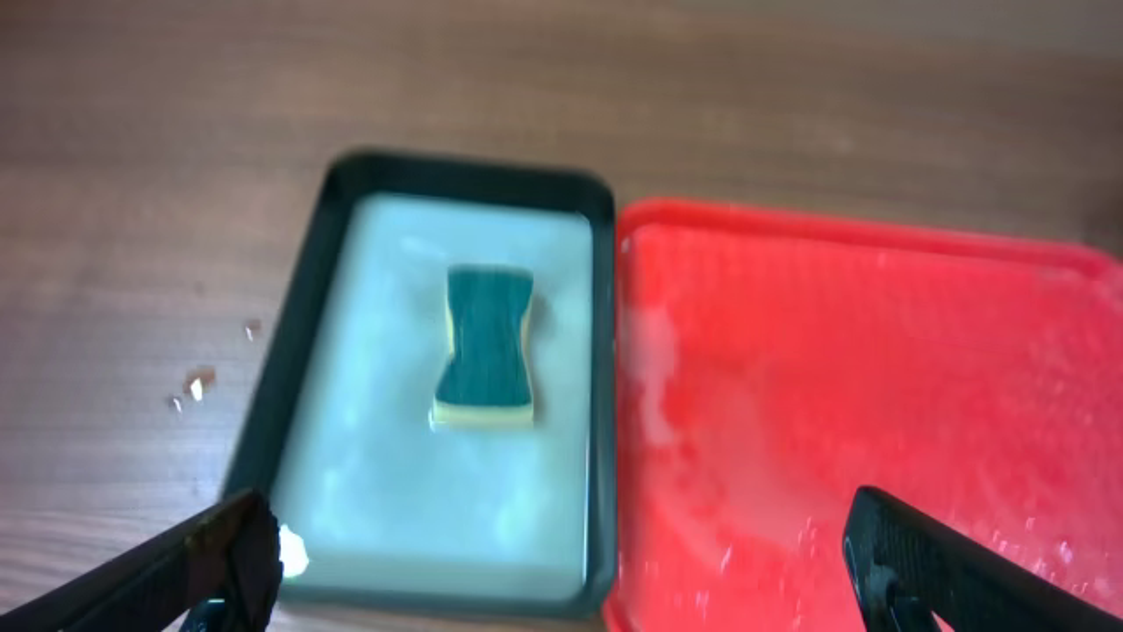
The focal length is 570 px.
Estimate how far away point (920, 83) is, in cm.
53.6
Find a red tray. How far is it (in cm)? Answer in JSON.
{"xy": [851, 351], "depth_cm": 38.0}
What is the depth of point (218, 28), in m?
0.477
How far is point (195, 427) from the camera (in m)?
0.314
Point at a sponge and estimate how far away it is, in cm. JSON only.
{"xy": [485, 397], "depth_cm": 30.6}
